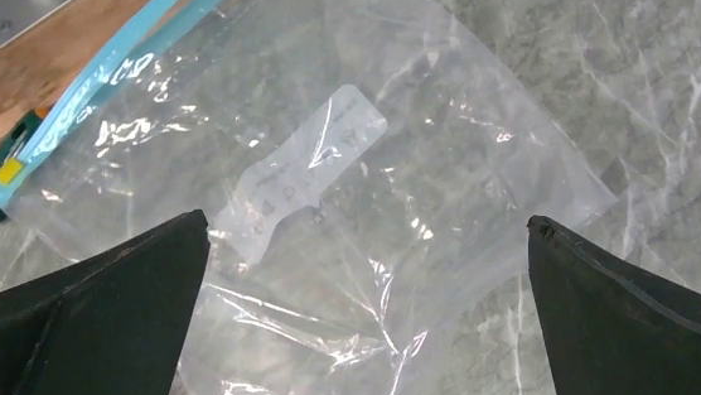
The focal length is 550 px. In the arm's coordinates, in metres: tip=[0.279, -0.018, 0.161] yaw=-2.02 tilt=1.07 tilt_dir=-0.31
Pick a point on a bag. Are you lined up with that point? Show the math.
Bag: pixel (343, 183)
Where the gripper would land if lowered straight down: (445, 240)
Error right in the picture ≈ -0.058 m
Error up in the picture ≈ 0.032 m
Picture right, in the arm's axes = (cos(yaw), sin(yaw)) = (cos(-2.02), sin(-2.02)) = (-0.434, -0.901)
Picture up, in the arm's axes = (-sin(yaw), cos(yaw)) = (0.901, -0.434)
Move = error right × picture right + error up × picture up = -0.058 × (-0.434, -0.901) + 0.032 × (0.901, -0.434) = (0.054, 0.038) m
Target = tip + move = (0.279, -0.018) + (0.054, 0.038) = (0.333, 0.020) m
Length of the move = √(0.054² + 0.038²) = 0.066 m
Lined up (within 0.02 m)? 0.066 ≥ 0.02, so no
